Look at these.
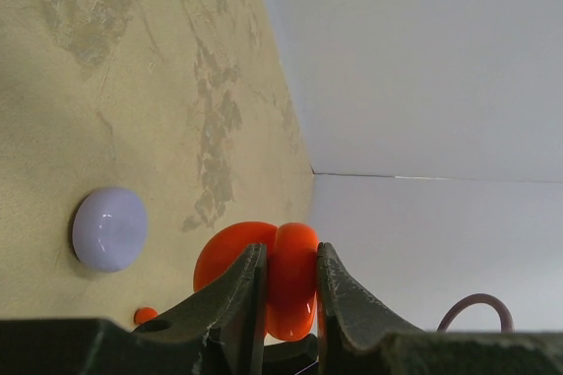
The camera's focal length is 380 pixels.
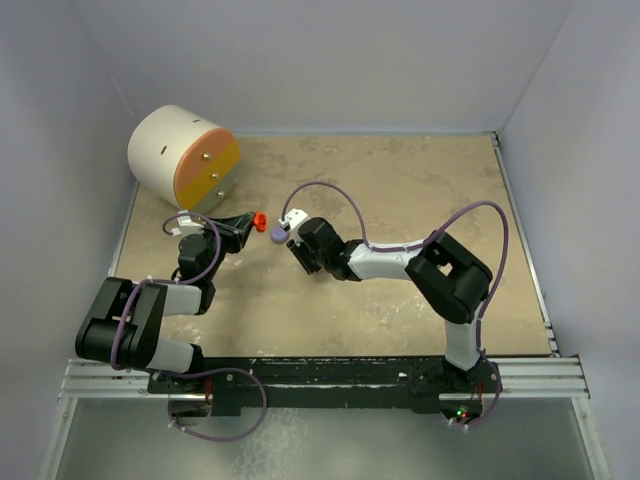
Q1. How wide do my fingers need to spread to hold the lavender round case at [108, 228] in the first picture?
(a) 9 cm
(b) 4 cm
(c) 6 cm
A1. (b) 4 cm

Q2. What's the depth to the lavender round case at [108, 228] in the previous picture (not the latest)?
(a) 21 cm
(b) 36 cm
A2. (a) 21 cm

